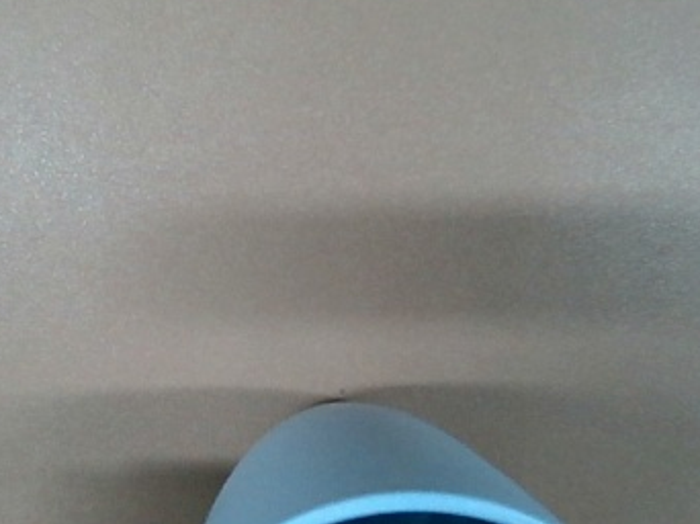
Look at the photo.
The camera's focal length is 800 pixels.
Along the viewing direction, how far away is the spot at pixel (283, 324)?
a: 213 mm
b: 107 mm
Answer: a
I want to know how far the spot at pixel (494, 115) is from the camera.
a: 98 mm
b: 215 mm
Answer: b
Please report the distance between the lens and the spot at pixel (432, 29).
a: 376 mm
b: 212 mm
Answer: b
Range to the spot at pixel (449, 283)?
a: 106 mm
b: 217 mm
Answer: b
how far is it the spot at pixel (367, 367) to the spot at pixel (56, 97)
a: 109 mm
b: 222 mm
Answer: a
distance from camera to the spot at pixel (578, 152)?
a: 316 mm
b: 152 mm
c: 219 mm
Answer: c
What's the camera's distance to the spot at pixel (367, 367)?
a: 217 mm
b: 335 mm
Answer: a
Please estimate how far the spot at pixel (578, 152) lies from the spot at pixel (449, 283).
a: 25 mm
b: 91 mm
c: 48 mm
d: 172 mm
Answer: c
